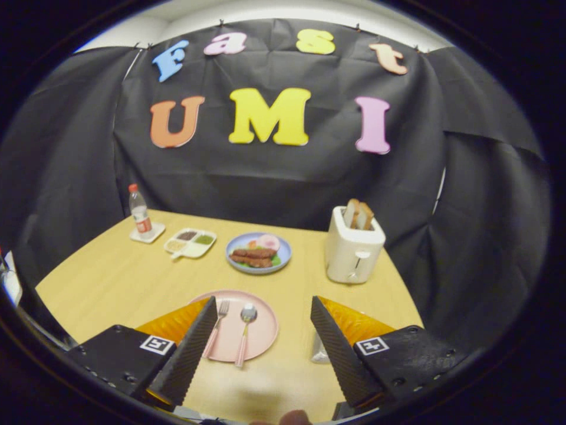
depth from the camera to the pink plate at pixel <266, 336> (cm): 29.1
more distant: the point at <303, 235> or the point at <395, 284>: point at <303, 235>
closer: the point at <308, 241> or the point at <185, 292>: point at <185, 292>
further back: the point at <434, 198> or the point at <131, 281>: point at <434, 198>
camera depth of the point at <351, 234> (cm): 43.4
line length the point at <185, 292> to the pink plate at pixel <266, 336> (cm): 23.6
